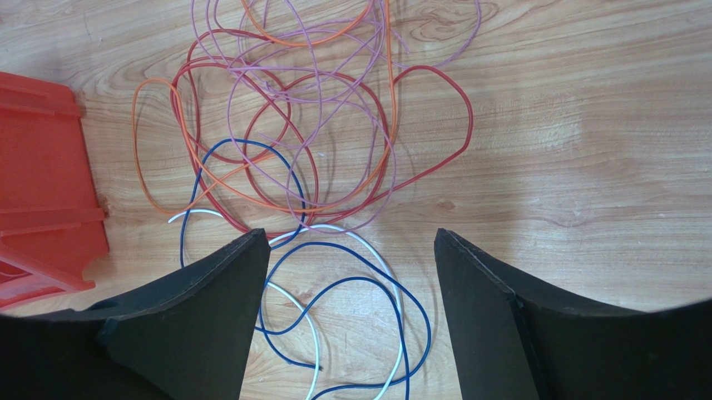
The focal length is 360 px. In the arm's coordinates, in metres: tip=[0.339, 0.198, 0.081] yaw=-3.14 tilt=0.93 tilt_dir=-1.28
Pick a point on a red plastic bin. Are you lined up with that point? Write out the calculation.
Red plastic bin: pixel (53, 235)
Spot straight below the gripper: (391, 227)
Offset right in the image ≈ -0.238 m
Offset up in the image ≈ -0.008 m
Image right, in the arm's axes = (cos(yaw), sin(yaw)) = (cos(-3.14), sin(-3.14)) = (-1.000, -0.002)
Image up, in the arm's axes = (-sin(yaw), cos(yaw)) = (0.002, -1.000)
Move = offset right × image right + offset up × image up = -0.238 × (-1.000, -0.002) + (-0.008) × (0.002, -1.000) = (0.238, 0.008) m
Target = tip + move = (0.339, 0.198) + (0.238, 0.008) = (0.577, 0.206) m
Length of the move = √(0.238² + 0.008²) = 0.238 m
Lined up (within 0.02 m)? 0.238 ≥ 0.02, so no
